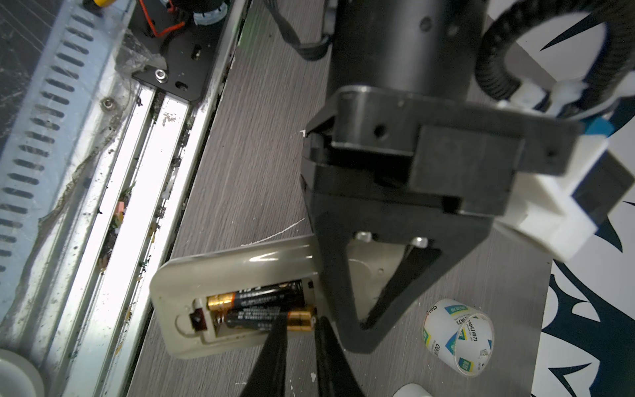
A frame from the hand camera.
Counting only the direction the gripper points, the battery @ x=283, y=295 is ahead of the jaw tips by 1.4 cm.
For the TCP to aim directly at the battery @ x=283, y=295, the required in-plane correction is 0.8 cm to the left and 0.2 cm up.
